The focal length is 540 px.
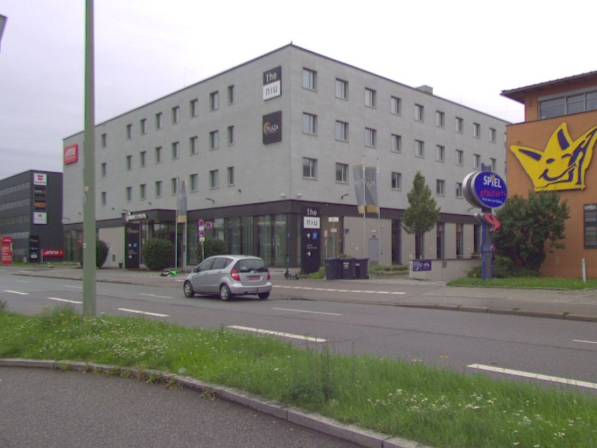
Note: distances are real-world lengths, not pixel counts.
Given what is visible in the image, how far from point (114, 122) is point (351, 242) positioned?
32503 millimetres

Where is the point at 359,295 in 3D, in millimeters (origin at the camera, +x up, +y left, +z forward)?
(-2536, -2244, 19396)

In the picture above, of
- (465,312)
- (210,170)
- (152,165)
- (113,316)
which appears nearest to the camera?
(113,316)

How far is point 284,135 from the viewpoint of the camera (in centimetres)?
3789

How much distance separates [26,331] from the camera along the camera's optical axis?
28.0 ft

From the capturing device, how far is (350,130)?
41273mm

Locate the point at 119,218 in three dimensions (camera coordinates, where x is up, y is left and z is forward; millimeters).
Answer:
(535, 18381, 58772)

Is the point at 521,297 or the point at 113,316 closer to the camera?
the point at 113,316

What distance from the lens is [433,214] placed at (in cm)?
3507

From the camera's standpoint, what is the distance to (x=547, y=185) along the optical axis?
25788 millimetres

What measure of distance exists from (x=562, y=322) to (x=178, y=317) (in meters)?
8.99

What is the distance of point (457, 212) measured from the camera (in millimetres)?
50440

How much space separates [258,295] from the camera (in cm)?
1831

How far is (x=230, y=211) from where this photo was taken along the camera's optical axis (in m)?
42.9

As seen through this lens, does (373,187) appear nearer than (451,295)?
No

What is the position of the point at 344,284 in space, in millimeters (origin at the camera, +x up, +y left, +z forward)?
(-2597, -2046, 23539)

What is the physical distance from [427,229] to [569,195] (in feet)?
37.7

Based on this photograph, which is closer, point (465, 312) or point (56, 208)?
point (465, 312)

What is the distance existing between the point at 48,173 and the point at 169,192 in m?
35.9

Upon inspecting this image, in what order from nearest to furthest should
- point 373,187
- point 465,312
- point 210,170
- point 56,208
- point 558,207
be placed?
point 465,312 → point 558,207 → point 373,187 → point 210,170 → point 56,208

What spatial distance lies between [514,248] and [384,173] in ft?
63.2

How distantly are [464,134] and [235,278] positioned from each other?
1554 inches

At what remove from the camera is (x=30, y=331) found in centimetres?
858
